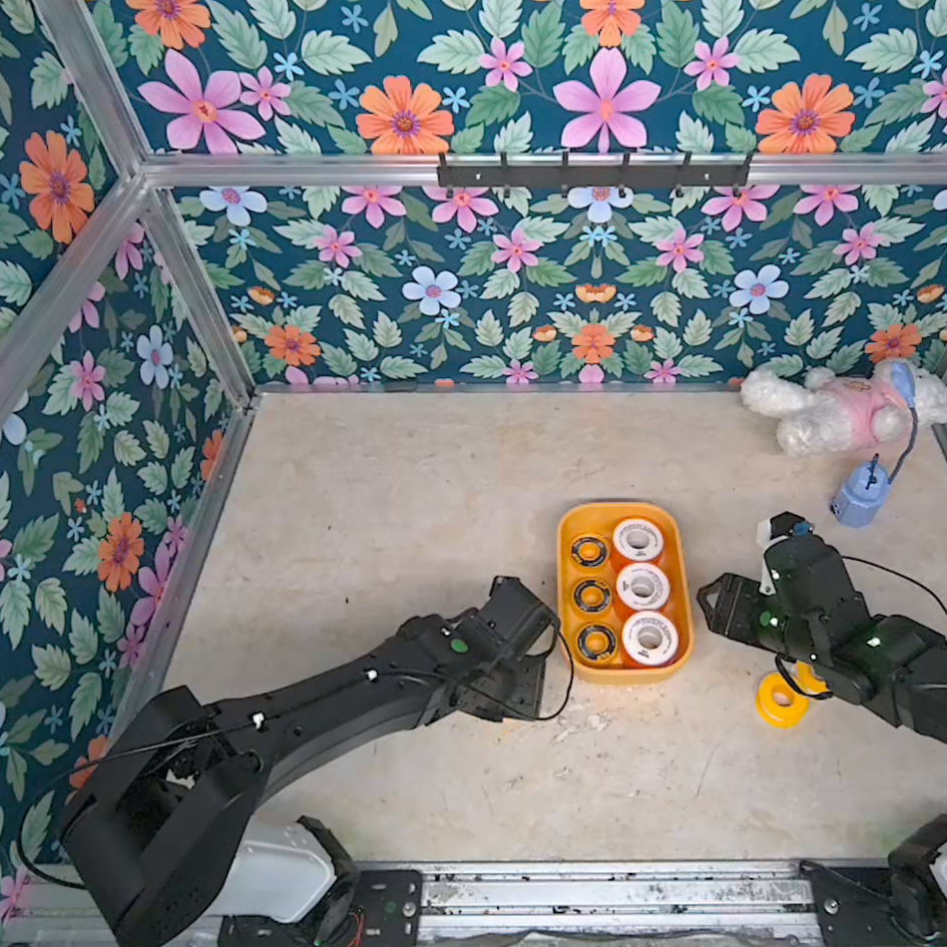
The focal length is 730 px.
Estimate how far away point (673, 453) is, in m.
1.135
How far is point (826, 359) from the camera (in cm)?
122.2
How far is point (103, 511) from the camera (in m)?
0.918
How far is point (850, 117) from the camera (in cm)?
91.4
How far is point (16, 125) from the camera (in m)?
0.755
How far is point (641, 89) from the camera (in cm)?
88.5
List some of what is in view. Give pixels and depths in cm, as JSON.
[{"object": "aluminium front rail", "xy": [470, 910], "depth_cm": 76.6}, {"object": "white plush toy pink shirt", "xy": [817, 412], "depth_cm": 105.7}]
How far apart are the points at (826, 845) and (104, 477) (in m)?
0.962
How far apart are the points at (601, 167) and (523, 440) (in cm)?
42.5
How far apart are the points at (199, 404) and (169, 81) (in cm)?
47.0
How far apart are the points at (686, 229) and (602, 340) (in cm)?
22.5
